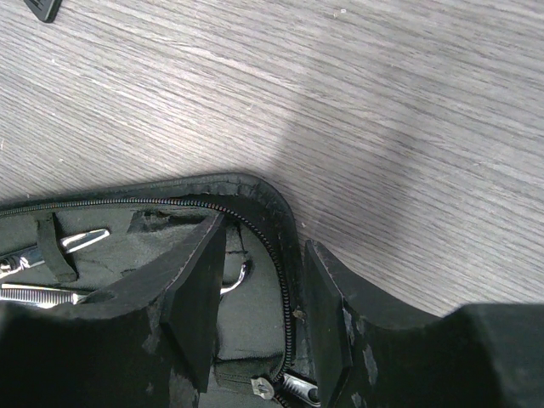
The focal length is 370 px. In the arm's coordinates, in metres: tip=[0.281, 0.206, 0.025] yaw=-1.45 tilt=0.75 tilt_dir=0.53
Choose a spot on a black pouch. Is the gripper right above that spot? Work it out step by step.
Black pouch: pixel (151, 212)
Where the gripper would land: (262, 244)
Gap right in the image: about -0.056 m
Gap up in the image: about 0.008 m
Image right, in the arm's axes = (cos(yaw), sin(yaw)) = (cos(-1.45), sin(-1.45)) = (0.121, -0.993)
Image up, in the arm's axes = (-sin(yaw), cos(yaw)) = (0.993, 0.121)
Move = gap right * image right + gap up * image up = -0.056 * (0.121, -0.993) + 0.008 * (0.993, 0.121) = (0.001, 0.057) m
New position = tip + move = (0.281, 0.206) + (0.001, 0.057) = (0.282, 0.263) m
Length of the move = sqrt(0.001^2 + 0.057^2) = 0.057 m
Lined up (within 0.02 m)? 0.057 >= 0.02, so no
